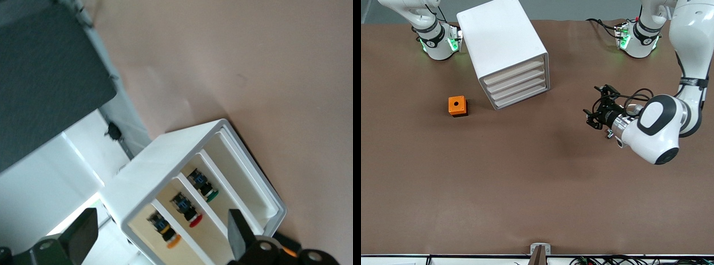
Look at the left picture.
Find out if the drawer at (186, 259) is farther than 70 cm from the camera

no

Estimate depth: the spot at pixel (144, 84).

around 65.1 cm

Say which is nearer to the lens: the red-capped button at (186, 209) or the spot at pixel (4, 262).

the spot at pixel (4, 262)

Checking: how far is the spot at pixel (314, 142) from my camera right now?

around 34.7 cm

